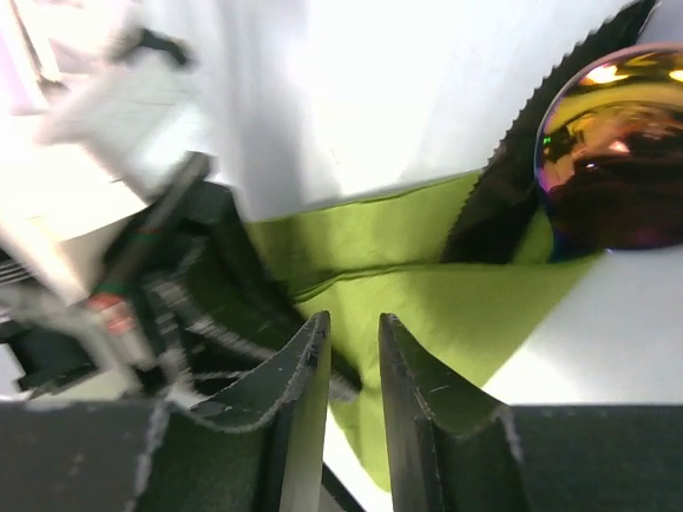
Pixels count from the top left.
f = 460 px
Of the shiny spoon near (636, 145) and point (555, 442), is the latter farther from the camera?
no
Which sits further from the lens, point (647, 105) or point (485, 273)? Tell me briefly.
Point (485, 273).
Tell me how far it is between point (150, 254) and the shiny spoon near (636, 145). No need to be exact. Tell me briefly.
I'd say 0.14 m.
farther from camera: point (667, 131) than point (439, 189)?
no
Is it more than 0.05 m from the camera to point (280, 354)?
yes
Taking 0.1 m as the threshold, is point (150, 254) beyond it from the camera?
yes
